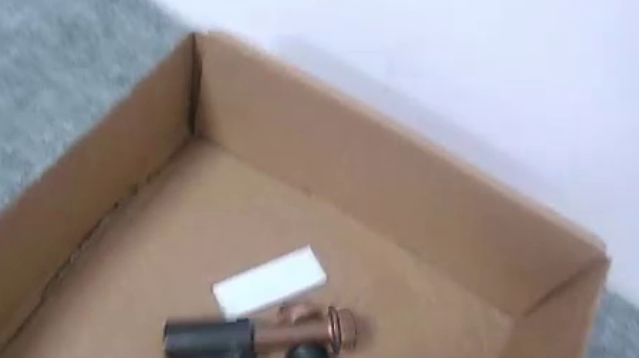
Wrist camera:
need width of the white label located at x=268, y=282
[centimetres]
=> 2.0 cm
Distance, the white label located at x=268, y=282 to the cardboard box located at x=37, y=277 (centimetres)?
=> 9.4 cm
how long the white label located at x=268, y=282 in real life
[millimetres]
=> 51 mm
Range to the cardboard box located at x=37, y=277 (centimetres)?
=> 25.1 cm
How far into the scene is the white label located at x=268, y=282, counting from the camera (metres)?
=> 0.285 m
